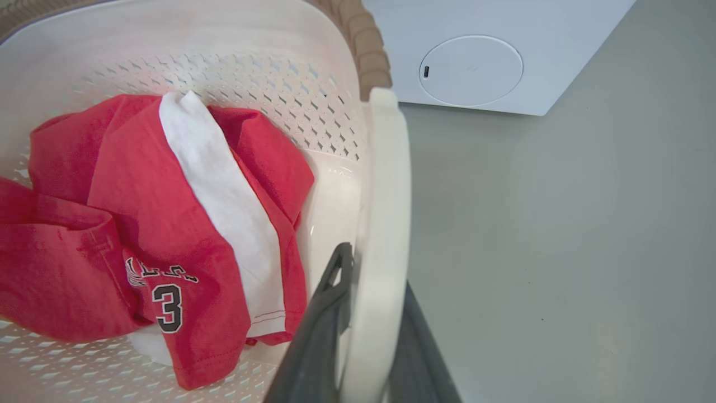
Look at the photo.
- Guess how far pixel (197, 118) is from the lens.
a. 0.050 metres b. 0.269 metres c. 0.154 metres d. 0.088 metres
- c
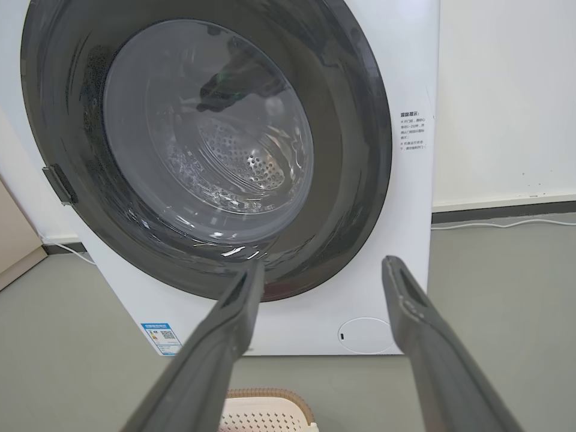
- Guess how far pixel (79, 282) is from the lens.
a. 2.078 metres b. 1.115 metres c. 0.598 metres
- b
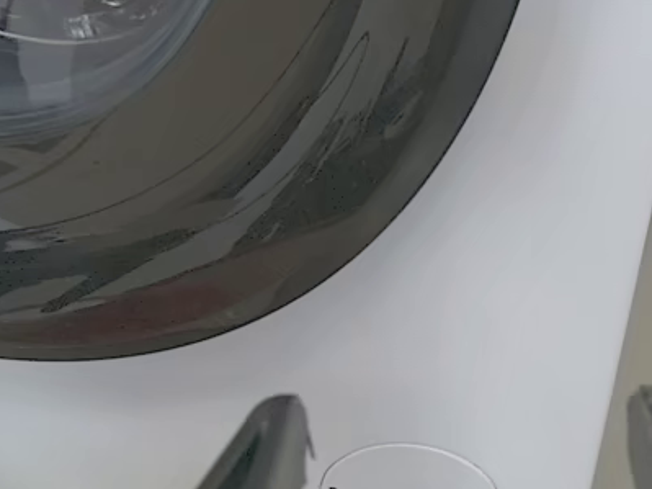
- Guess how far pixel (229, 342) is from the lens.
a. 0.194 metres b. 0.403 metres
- b
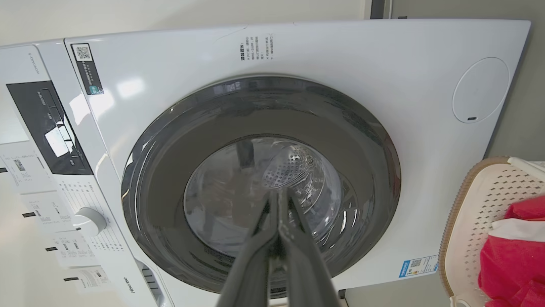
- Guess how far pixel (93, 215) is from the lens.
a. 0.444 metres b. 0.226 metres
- a
